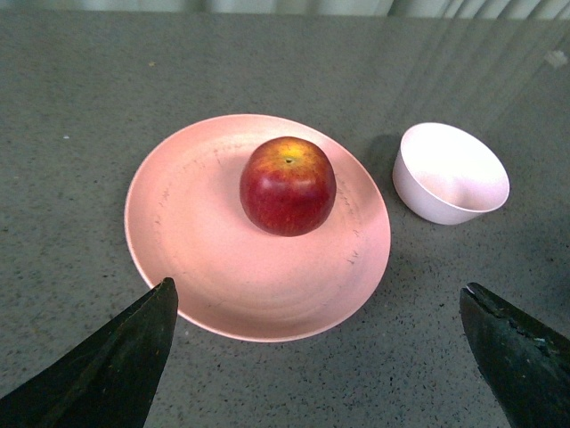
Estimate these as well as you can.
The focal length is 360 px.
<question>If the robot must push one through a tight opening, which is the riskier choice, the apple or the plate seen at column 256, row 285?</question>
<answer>the plate</answer>
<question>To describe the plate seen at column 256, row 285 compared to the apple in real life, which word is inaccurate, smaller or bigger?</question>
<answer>smaller</answer>
